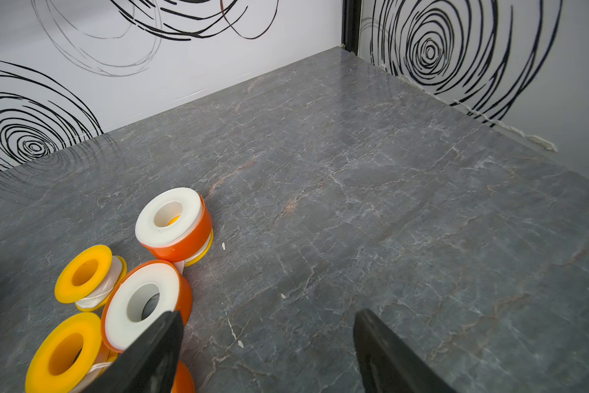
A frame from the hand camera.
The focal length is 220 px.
Prompt: For someone opposite the camera, to bring the roll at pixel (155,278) closer to the yellow spool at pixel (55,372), should I say move it to your left or right?
A) left
B) right
Response: B

Prompt: From the camera's view, which of the two is not the rightmost: the yellow spool or the roll?
A) the yellow spool
B) the roll
Response: A

Prompt: If the image is read out row by row starting from the top, is the roll reached after the yellow spool?
A) yes
B) no
Response: B

Prompt: To crop the roll out of the photo while keeping the yellow spool, which edge should you trim from: top or bottom?
A) top
B) bottom
Response: A

